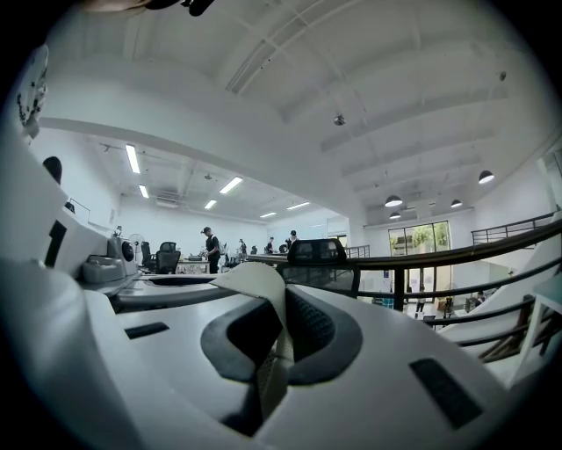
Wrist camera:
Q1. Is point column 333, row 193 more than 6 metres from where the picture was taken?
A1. No.

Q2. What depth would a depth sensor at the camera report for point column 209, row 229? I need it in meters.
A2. 3.53 metres.

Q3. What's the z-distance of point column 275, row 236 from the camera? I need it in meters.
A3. 6.04 metres.

